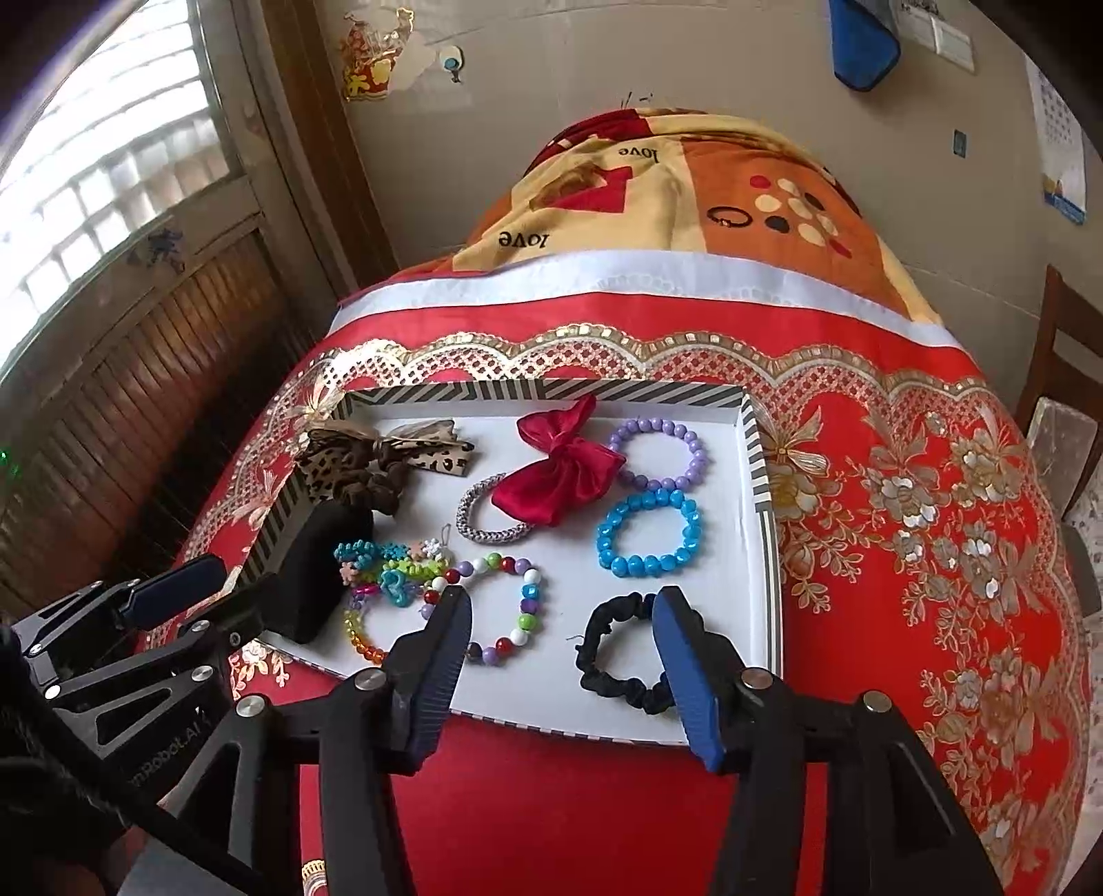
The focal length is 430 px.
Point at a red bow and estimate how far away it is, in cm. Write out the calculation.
Pixel: (559, 469)
Edges: (490, 495), (597, 443)
Size in the image = sqrt((597 - 490)^2 + (495 - 443)^2) = 119 px
Real size ≈ 7.3 cm
Distance = focal length * real size / size in the image = 430 * 7.3 / 119 = 26.4 cm
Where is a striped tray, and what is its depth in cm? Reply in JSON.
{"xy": [759, 455], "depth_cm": 23.1}
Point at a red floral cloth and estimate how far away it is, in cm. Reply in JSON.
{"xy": [897, 517], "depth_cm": 22.2}
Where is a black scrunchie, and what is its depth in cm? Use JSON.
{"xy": [624, 655], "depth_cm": 20.4}
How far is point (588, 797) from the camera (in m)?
0.163
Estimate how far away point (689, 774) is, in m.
0.162
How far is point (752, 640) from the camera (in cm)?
19.6
